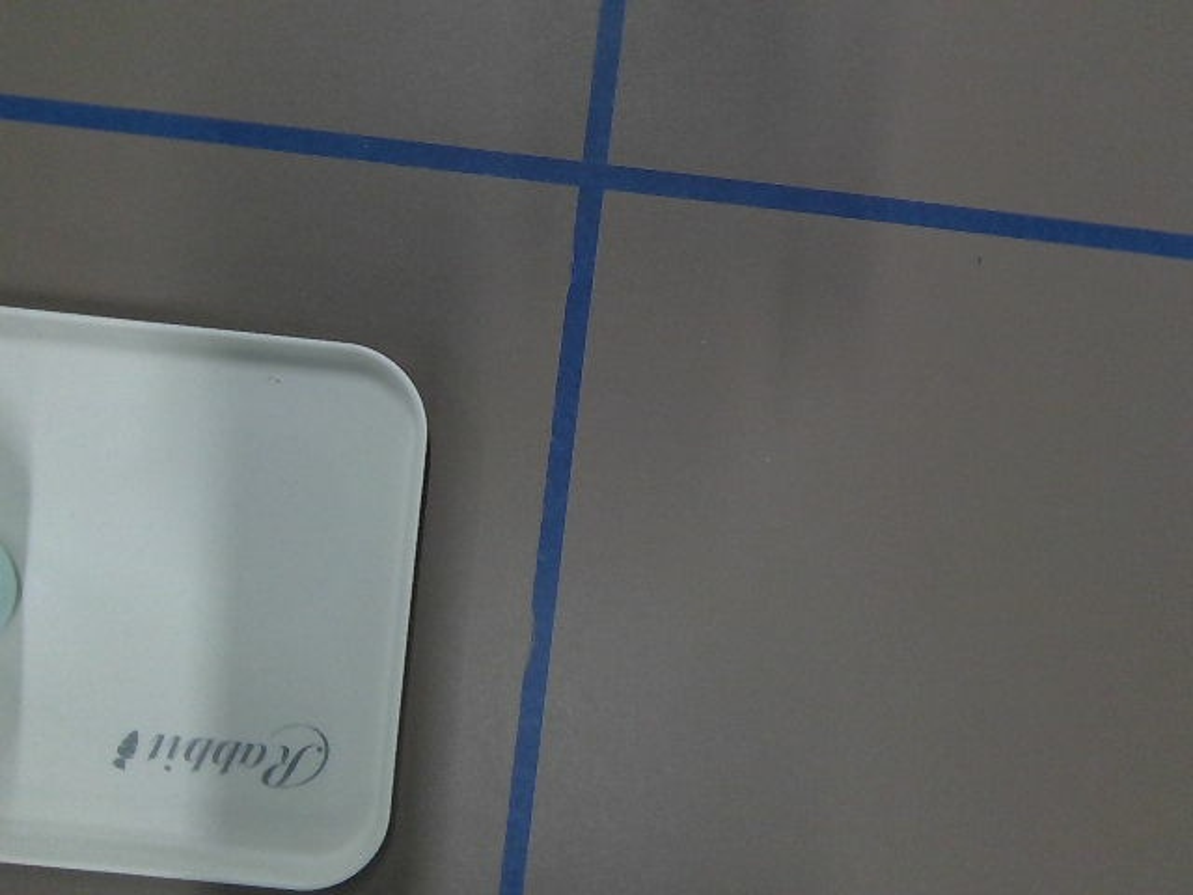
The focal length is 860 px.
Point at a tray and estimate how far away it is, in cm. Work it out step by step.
Position in the image: (213, 489)
Edges: (21, 586), (407, 622)
Apparent size = sqrt((407 - 21)^2 + (622 - 586)^2) = 388 px
Physical size ≈ 15.9 cm
Depth = focal length * physical size / apparent size = 860 * 15.9 / 388 = 35.2 cm
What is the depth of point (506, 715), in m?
0.365
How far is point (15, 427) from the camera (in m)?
0.350
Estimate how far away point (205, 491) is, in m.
0.353
